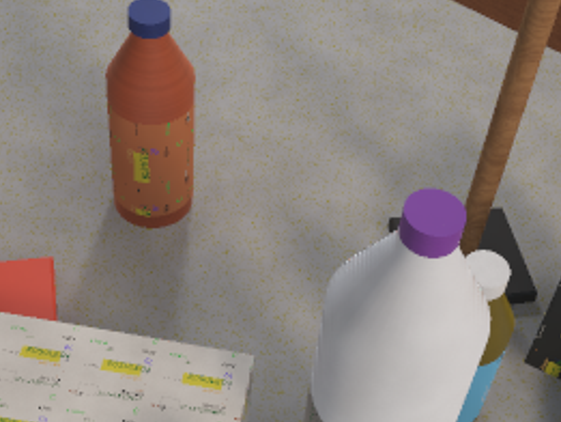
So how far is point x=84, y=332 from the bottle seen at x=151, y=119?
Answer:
16.9 cm
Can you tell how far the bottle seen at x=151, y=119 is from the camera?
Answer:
78.7 cm
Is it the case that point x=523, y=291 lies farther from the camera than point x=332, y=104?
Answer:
no
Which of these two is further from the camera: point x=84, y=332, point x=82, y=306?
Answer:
point x=82, y=306
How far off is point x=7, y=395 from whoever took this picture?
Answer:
67.6 cm
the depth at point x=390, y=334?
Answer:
52.1 cm
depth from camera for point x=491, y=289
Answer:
65.7 cm
